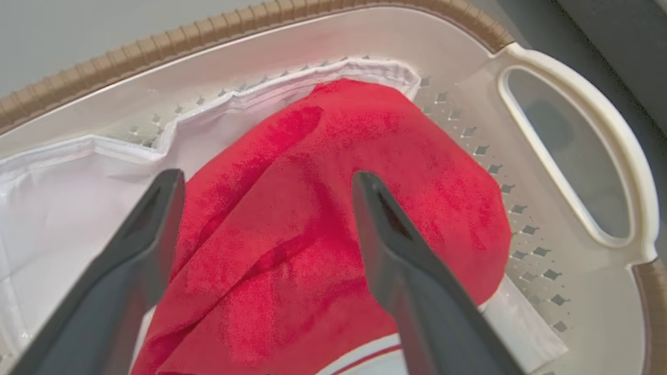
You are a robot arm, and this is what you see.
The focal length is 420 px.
Where in the image can you see the basket?
Answer: (222, 26)
Is pixel (513, 83) more than 30 centimetres from where the picture was taken? (Y/N)
Answer: N
Tell me the distance from the viewpoint to the red clothing near (264, 252). Give it in centimetres.
Answer: 19.9 centimetres
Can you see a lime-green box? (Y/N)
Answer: N
